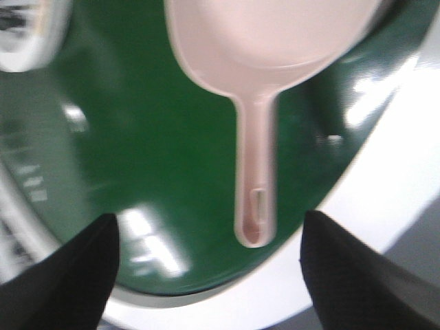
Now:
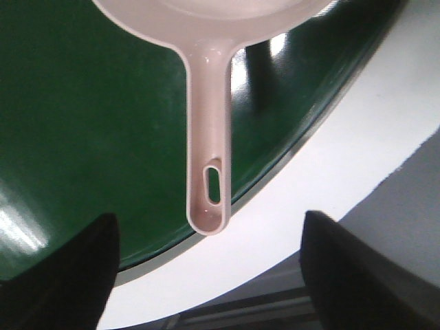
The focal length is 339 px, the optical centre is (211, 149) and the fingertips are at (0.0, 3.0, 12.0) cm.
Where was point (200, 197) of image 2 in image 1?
[252, 214]
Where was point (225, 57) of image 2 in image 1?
[269, 100]
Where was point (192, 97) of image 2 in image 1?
[245, 134]
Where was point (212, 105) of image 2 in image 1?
[261, 139]
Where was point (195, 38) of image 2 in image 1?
[251, 86]
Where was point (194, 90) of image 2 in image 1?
[247, 128]
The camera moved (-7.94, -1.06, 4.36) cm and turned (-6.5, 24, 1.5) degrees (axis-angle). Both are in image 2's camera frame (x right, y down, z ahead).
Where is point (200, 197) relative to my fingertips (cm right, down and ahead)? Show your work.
Match in image 1: (252, 214)
Lens distortion: small
Without the rotation = (252, 214) rotated by (6.5, -24, -1.5) degrees = (108, 177)
Parallax in x = 108 - 200 = -92 px
Pixels from centre = 108 - 211 = -103 px
Depth = (focal length · move right - pixels from centre · move ahead) / parallax = (339 · (-7.94) - (-103) · 4.36) / (-92) = (-2691.66 - (-449.08)) / (-92) = -2242.58 / (-92) = 24.4 cm
Right of the camera = (x - centre x) · depth / focal length = (200 - 211) · 24.4 / 339 = -0.8 cm
Down from the camera = (y - centre y) · depth / focal length = (197 - 149) · 24.4 / 339 = 3.5 cm
From the fingertips = (right, down, depth) - fingertips = (-0.8, 3.5, 24.4) - (0.0, 3.0, 12.0) = (-0.8, 0.5, 12.4) cm
Is that point where the fingertips would close? no
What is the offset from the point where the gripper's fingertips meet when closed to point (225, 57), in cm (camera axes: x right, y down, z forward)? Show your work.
Match in image 1: (269, 100)
Lens distortion: small
Without the rotation = (269, 100) rotated by (6.5, -24, -1.5) degrees = (122, 58)
Parallax in x = 122 - 225 = -103 px
Pixels from centre = 122 - 211 = -89 px
Depth = (focal length · move right - pixels from centre · move ahead) / parallax = (339 · (-7.94) - (-89) · 4.36) / (-103) = (-2691.66 - (-388.04)) / (-103) = -2303.62 / (-103) = 22.4 cm
Right of the camera = (x - centre x) · depth / focal length = (225 - 211) · 22.4 / 339 = 0.9 cm
Down from the camera = (y - centre y) · depth / focal length = (57 - 149) · 22.4 / 339 = -6.1 cm
From the fingertips = (right, down, depth) - fingertips = (0.9, -6.1, 22.4) - (0.0, 3.0, 12.0) = (0.9, -9.1, 10.4) cm
Is that point where the fingertips would close? no
